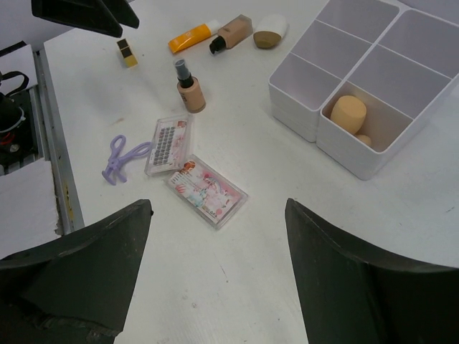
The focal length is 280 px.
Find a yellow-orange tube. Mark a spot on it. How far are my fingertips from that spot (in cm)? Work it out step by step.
Where the fingertips would meet: at (217, 207), depth ~ 14.9 cm
Yellow-orange tube: at (201, 32), depth ~ 59.0 cm
Forward = object depth - fingertip depth = 59.0 - 14.9 = 44.1 cm
Right of the fingertips ~ -5.2 cm
Down from the fingertips ~ -32.1 cm
Distance = sqrt(forward**2 + right**2 + down**2) = sqrt(44.1**2 + (-5.2)**2 + (-32.1)**2) = 54.8 cm
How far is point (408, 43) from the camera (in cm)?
34.2
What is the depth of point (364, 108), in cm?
34.2
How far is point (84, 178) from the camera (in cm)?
46.7
